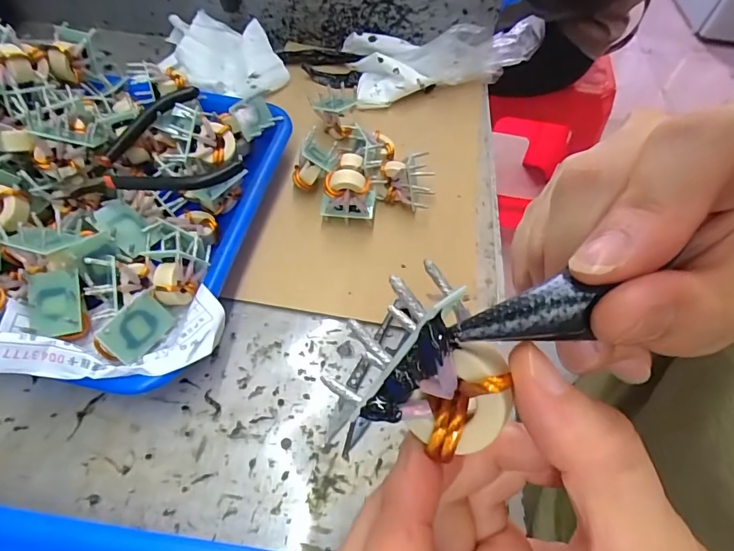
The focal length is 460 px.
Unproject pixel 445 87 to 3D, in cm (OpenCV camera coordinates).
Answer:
(7.4, -17.6, 42.8)

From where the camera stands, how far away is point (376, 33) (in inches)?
17.06

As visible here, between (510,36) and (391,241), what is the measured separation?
9.42 inches

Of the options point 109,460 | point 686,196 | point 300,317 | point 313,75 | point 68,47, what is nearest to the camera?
point 686,196

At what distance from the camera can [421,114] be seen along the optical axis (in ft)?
1.429

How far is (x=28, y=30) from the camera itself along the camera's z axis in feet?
1.535

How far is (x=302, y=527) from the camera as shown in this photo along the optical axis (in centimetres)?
23.6

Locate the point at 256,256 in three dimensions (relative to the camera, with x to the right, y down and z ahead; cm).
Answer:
(-8.0, -1.4, 32.7)

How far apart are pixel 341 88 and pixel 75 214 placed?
250mm

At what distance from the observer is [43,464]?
246mm

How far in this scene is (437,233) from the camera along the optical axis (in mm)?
347

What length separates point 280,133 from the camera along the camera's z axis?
1.163ft

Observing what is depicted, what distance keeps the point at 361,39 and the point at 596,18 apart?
51.7 centimetres

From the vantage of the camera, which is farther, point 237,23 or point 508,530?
point 237,23

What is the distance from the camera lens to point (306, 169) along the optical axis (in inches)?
13.42

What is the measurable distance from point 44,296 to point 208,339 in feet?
0.329

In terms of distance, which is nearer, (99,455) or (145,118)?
(99,455)

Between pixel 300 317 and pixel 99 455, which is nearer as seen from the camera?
pixel 99 455

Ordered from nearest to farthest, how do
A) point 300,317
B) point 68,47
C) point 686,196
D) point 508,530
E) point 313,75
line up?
point 686,196
point 508,530
point 300,317
point 68,47
point 313,75

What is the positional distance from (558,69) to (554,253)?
83.7 centimetres

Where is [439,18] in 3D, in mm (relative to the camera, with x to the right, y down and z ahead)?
(68, -241, 427)

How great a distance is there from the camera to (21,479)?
24.2 centimetres

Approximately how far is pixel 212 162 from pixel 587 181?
0.262 meters
